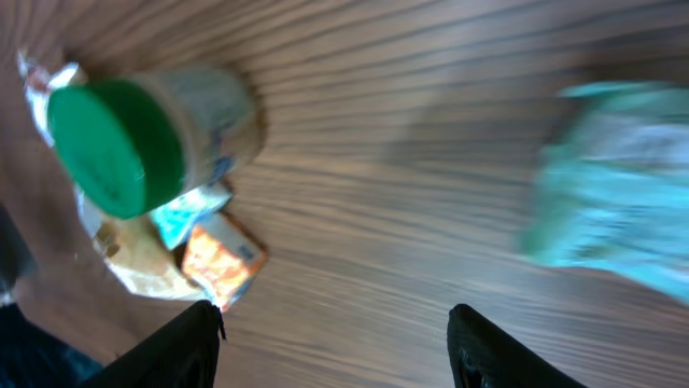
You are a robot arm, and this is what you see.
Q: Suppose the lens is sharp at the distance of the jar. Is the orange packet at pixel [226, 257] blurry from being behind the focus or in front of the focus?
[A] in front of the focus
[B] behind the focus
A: B
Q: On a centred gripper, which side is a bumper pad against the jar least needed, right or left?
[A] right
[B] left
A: A
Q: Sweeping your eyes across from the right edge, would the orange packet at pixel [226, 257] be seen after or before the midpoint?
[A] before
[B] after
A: B
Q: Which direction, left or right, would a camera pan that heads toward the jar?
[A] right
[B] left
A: B
